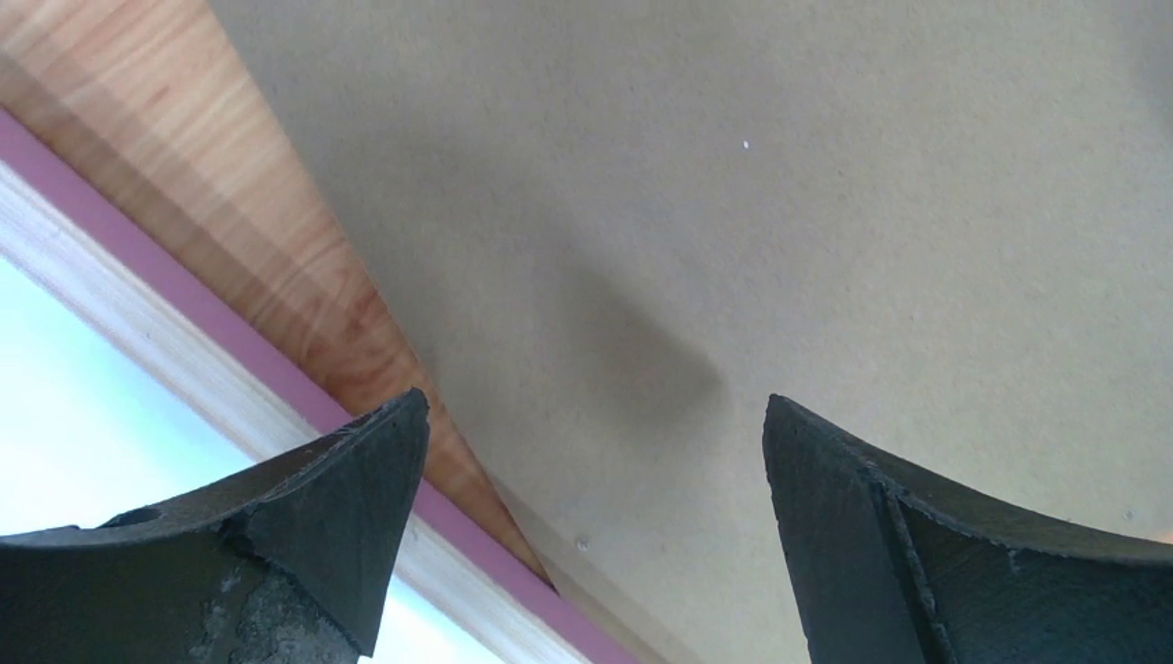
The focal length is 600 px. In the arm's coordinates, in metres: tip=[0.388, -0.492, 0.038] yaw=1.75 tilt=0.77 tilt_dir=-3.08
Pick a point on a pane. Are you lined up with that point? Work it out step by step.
Pane: pixel (108, 446)
Going straight down, the gripper lands at: (585, 393)
Gap right in the picture ≈ -0.122 m
Gap up in the picture ≈ -0.012 m
Picture right, in the arm's axes = (cos(yaw), sin(yaw)) = (cos(1.75), sin(1.75)) = (-0.178, 0.984)
Picture up, in the arm's axes = (-sin(yaw), cos(yaw)) = (-0.984, -0.178)
Move = gap right × picture right + gap up × picture up = -0.122 × (-0.178, 0.984) + (-0.012) × (-0.984, -0.178) = (0.034, -0.118) m
Goal = tip + move = (0.388, -0.492) + (0.034, -0.118) = (0.422, -0.610) m
Distance to move = √(0.034² + (-0.118)²) = 0.123 m
Lined up (within 0.02 m)? 0.123 ≥ 0.02, so no
